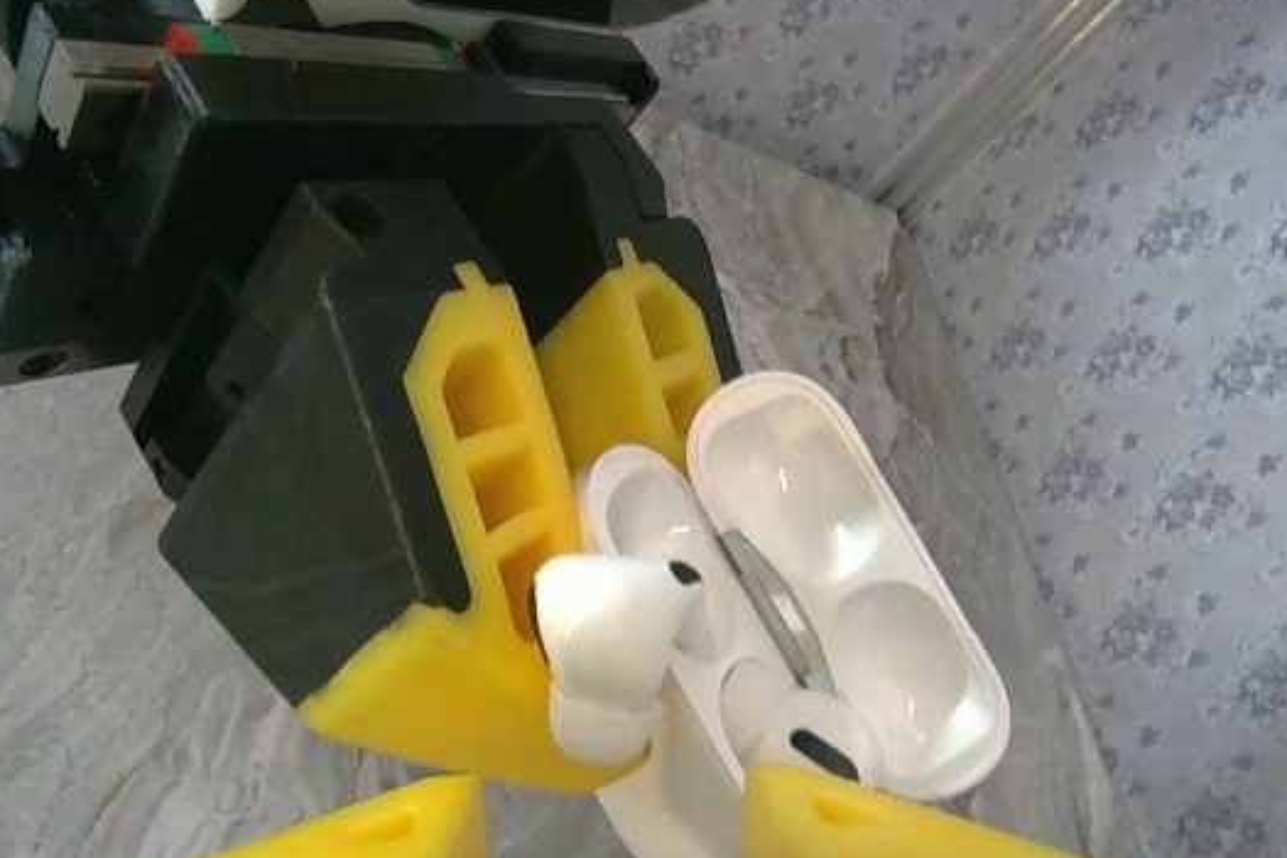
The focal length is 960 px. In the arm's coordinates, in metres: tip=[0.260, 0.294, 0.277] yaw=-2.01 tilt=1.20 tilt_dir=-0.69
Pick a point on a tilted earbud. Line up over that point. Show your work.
Tilted earbud: at (606, 650)
Spot straight below the gripper: below the image
Offset right in the image: about -0.006 m
Offset up in the image: about 0.013 m
Image right, in the arm's axes = (cos(yaw), sin(yaw)) = (cos(-2.01), sin(-2.01)) = (-0.425, -0.905)
Image up, in the arm's axes = (-sin(yaw), cos(yaw)) = (0.905, -0.425)
Move = offset right * image right + offset up * image up = -0.006 * (-0.425, -0.905) + 0.013 * (0.905, -0.425) = (0.014, 0.000) m
New position = tip + move = (0.260, 0.294) + (0.014, 0.000) = (0.274, 0.294) m
Distance to move = sqrt(0.014^2 + 0.000^2) = 0.014 m
Lined up before moving (within 0.02 m)? 0.014 < 0.02, so yes
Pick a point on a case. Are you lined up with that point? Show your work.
Case: at (682, 815)
Spot straight below the gripper: below the image
Offset right in the image: about 0.012 m
Offset up in the image: about 0.003 m
Image right, in the arm's axes = (cos(yaw), sin(yaw)) = (cos(-2.01), sin(-2.01)) = (-0.425, -0.905)
Image up, in the arm's axes = (-sin(yaw), cos(yaw)) = (0.905, -0.425)
Move = offset right * image right + offset up * image up = 0.012 * (-0.425, -0.905) + 0.003 * (0.905, -0.425) = (-0.002, -0.012) m
New position = tip + move = (0.260, 0.294) + (-0.002, -0.012) = (0.258, 0.282) m
Distance to move = sqrt((-0.002)^2 + (-0.012)^2) = 0.012 m
Lined up (within 0.02 m)? 0.012 < 0.02, so yes
